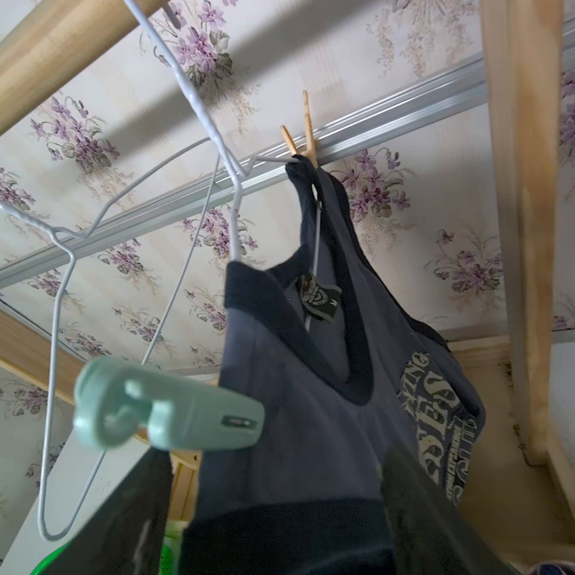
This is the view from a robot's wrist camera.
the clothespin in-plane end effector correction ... right by 32 mm, then up by 53 mm
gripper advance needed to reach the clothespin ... 303 mm
